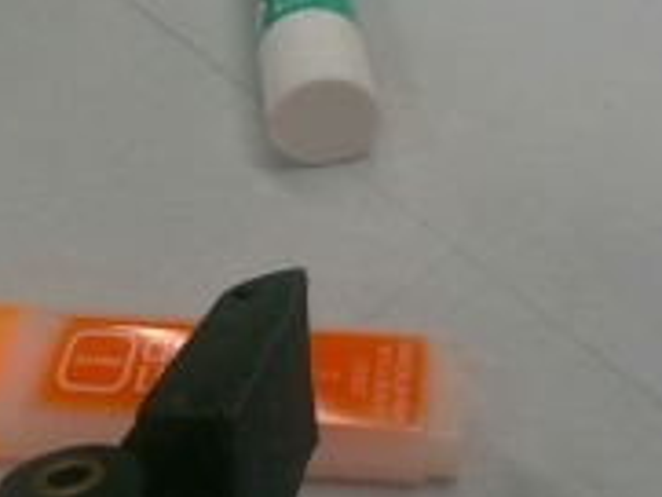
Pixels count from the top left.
(1) What distance is pixel (426, 396) from the camera at in cm? Return JSON.
Solution: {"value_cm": 13.4}
(2) For pixel (144, 12) and pixel (521, 89), which is farther from the camera? Return JSON.
Solution: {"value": "pixel (144, 12)"}
(3) What's the as-the-crow-flies distance from pixel (521, 89) to pixel (144, 12) in cm? Return JSON.
Solution: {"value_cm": 11.0}
(4) Where along the depth axis is pixel (5, 272), counting from the camera in cm? Return JSON.
Solution: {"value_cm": 18.1}
